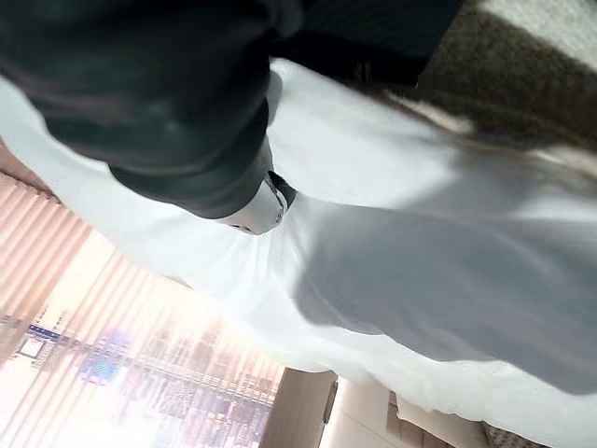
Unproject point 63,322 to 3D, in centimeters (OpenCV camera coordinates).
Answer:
(-97.3, 36.9, 130.4)

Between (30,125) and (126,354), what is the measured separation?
152.7cm

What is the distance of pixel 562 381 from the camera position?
14.4 centimetres

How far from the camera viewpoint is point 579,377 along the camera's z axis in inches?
5.38

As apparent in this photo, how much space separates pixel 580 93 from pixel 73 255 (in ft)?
5.462

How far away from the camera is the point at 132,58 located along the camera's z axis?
1.58 inches

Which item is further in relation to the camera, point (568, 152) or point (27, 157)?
point (27, 157)

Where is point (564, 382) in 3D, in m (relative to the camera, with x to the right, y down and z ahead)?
(0.138, 0.071, 0.144)

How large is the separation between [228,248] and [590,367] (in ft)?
0.608

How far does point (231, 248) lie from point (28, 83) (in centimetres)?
12.7

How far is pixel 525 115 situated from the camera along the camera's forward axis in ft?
0.266

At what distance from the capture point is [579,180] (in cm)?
8.2

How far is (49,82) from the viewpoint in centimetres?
4.3

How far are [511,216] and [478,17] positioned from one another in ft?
0.179

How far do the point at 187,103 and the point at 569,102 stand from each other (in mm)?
99

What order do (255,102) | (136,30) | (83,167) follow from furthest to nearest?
(83,167)
(255,102)
(136,30)

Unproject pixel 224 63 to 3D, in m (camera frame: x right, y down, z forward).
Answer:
(-0.010, -0.028, 0.048)

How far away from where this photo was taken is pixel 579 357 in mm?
125

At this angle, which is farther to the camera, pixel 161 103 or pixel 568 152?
pixel 568 152

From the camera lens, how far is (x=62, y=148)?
0.145m

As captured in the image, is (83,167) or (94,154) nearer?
(94,154)

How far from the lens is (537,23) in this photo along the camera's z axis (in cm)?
7.3

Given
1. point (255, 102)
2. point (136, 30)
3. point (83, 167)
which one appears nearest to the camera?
point (136, 30)
